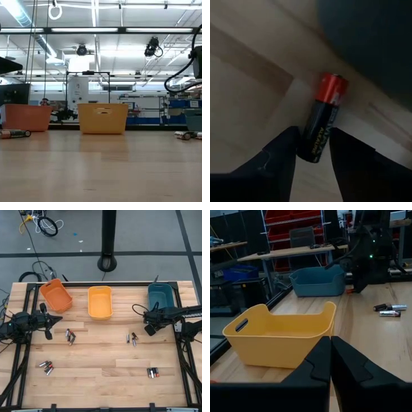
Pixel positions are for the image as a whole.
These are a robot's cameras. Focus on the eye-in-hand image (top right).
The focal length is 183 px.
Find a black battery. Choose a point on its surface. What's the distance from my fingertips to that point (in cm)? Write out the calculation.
Where the fingertips would meet: at (311, 133), depth ≈ 10.9 cm
Black battery: at (325, 109), depth ≈ 9.6 cm
Ahead = object depth − fingertip depth = 9.6 − 10.9 = -1.3 cm
Right of the fingertips ≈ 0.6 cm
Down from the fingertips ≈ -1.5 cm
Straight-line distance = √(ahead² + right² + down²) = √((-1.3)² + 0.6² + (-1.5)²) = 2.1 cm
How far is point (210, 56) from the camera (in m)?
0.090
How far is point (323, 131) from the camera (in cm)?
9.7
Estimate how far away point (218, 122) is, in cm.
9.7
